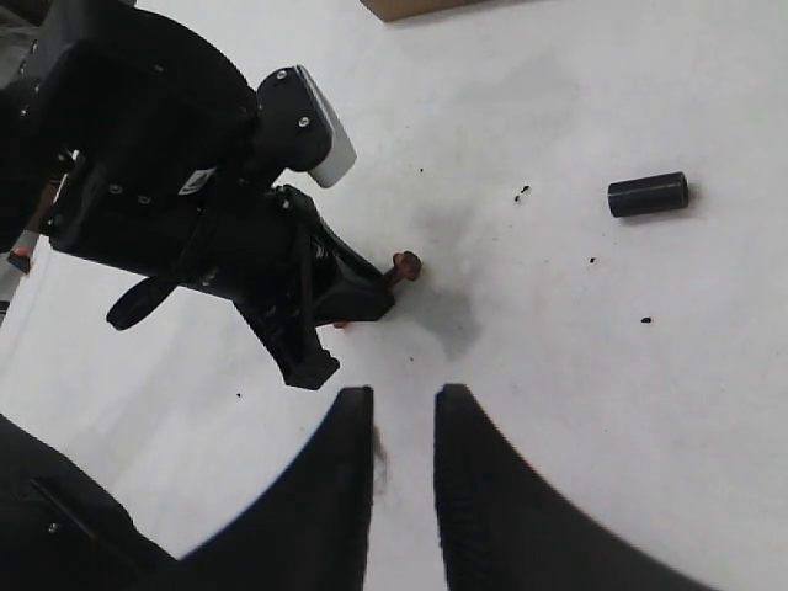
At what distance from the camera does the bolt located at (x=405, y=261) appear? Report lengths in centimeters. The camera is 36.8 cm from the bolt located at (x=405, y=261).
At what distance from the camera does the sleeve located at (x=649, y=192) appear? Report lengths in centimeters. The camera is 29.5 cm from the sleeve located at (x=649, y=192).
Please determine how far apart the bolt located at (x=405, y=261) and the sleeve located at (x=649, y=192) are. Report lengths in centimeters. Around 14.2 cm, point to point.
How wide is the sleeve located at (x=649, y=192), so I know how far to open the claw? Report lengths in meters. The sleeve located at (x=649, y=192): about 0.017 m.
